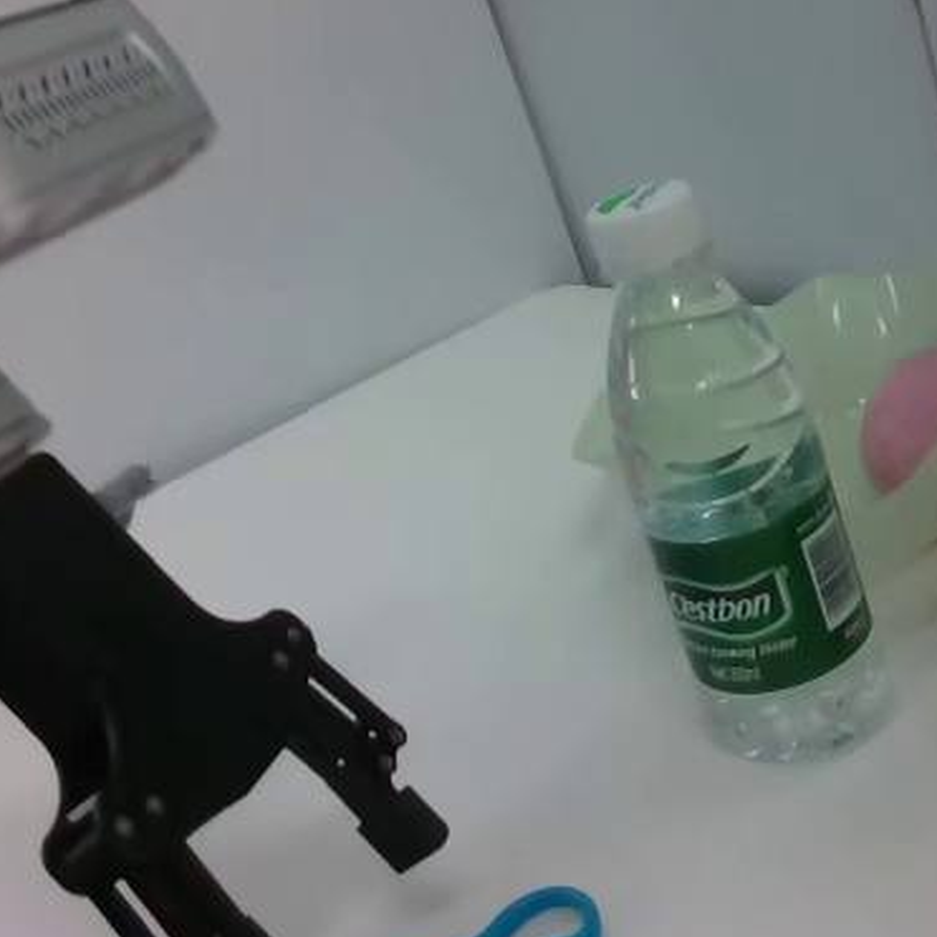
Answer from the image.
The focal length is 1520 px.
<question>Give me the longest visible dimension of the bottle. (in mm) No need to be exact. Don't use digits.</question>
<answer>one hundred eighty millimetres</answer>
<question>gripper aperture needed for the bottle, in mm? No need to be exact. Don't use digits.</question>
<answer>fifty-seven millimetres</answer>
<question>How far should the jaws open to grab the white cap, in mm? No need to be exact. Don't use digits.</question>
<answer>thirty-two millimetres</answer>
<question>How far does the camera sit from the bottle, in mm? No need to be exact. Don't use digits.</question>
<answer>four hundred thirty-six millimetres</answer>
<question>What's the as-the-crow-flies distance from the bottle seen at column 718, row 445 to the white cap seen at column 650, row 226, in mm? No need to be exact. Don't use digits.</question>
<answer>sixty-seven millimetres</answer>
